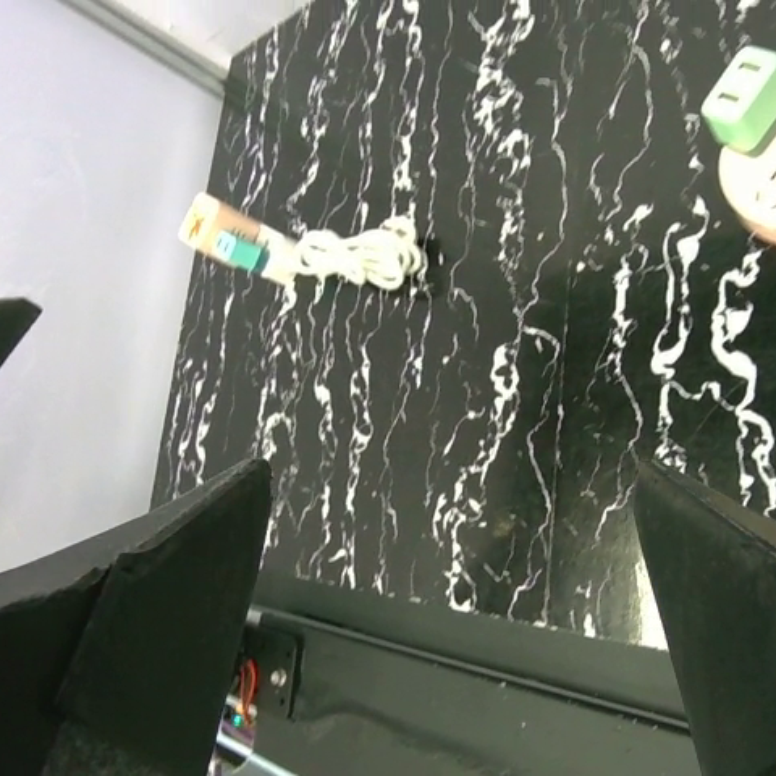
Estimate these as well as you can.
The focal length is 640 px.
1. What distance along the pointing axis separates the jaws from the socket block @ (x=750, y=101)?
255 millimetres
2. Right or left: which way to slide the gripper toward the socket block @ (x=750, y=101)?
right
